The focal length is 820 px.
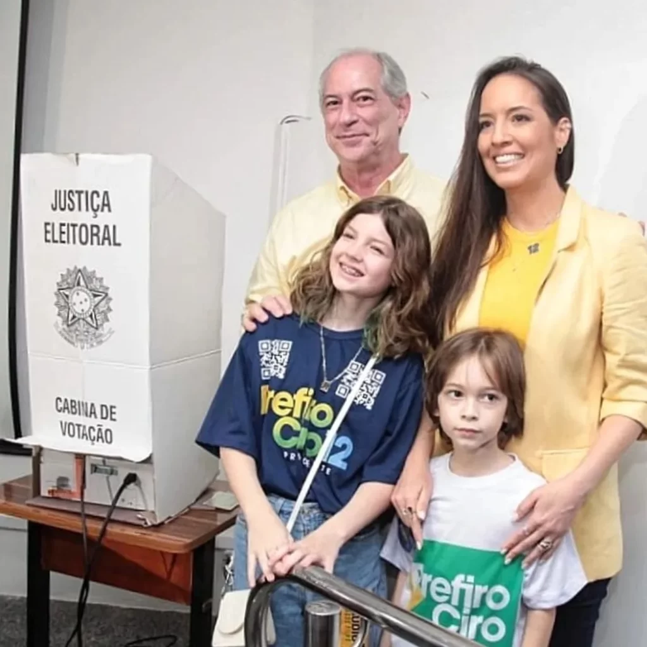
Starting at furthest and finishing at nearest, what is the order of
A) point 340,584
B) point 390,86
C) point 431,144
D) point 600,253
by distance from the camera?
point 431,144
point 390,86
point 600,253
point 340,584

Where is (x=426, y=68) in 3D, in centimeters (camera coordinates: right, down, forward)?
(26, -65, 209)

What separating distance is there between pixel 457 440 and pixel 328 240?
52 centimetres

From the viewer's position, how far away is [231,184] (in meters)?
2.43

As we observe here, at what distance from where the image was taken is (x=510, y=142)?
53.9 inches

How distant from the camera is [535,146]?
136 centimetres

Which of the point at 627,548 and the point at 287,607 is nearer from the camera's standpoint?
the point at 287,607

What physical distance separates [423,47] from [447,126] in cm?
24

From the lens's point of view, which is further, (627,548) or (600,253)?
(627,548)

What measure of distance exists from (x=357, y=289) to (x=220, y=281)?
58 cm

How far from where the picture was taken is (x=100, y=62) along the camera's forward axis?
8.12ft

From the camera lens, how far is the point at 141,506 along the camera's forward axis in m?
1.70

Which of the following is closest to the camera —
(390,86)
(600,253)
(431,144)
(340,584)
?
(340,584)

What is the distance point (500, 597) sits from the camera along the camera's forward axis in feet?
4.38

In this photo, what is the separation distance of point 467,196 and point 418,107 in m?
0.65

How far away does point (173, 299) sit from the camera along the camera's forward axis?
1675mm

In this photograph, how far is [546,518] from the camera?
1.30m

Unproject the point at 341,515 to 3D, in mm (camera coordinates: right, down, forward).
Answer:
(29, 313, 1334)

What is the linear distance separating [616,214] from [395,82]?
51cm

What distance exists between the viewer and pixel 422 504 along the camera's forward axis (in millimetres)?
1354

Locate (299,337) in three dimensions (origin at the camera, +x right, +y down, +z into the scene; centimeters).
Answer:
(-4, 2, 144)

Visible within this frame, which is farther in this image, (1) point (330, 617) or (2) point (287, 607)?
(2) point (287, 607)

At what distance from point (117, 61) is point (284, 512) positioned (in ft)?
5.35
